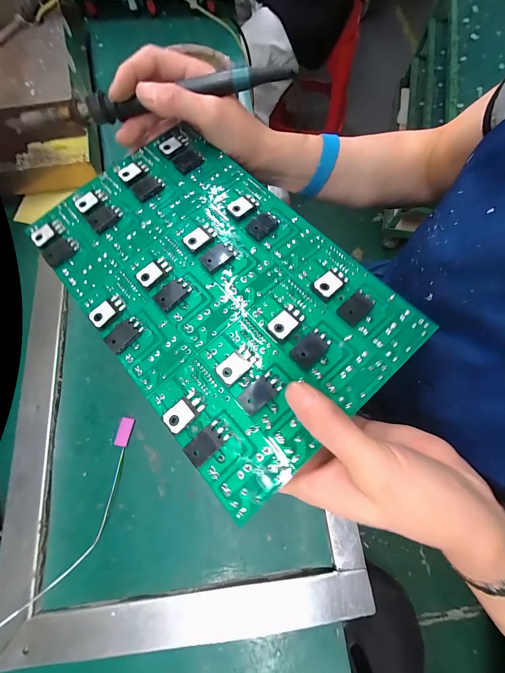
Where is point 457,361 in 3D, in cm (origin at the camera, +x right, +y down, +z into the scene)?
(13.8, 1.7, 17.8)

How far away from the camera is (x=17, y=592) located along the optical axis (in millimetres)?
208

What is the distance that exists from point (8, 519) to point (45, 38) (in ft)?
2.049

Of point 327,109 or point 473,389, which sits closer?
point 473,389

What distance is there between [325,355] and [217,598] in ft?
0.689

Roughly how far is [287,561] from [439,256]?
0.264 metres

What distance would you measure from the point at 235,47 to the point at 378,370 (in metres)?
0.526

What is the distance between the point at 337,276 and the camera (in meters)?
0.187

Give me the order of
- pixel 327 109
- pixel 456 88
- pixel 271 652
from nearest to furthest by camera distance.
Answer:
1. pixel 271 652
2. pixel 456 88
3. pixel 327 109

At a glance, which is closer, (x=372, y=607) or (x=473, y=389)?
(x=473, y=389)

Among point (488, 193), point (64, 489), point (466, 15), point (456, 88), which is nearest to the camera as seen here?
point (488, 193)

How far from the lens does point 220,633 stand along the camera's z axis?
7.88 inches

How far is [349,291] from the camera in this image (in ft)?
0.619

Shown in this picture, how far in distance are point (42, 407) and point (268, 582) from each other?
25.4 centimetres

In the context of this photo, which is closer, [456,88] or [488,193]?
[488,193]

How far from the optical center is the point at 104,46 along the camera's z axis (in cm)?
41.0

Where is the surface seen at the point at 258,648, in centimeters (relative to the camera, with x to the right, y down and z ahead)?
(0.5, 23.4, 19.8)

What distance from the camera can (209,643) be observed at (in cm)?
19.8

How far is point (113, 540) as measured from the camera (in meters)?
0.225

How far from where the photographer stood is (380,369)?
6.61 inches

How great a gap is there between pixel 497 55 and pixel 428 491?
1.371 metres

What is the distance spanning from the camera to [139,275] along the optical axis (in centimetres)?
19.5

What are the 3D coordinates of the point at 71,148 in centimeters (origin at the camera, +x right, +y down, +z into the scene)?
(-21.3, -22.1, 31.1)
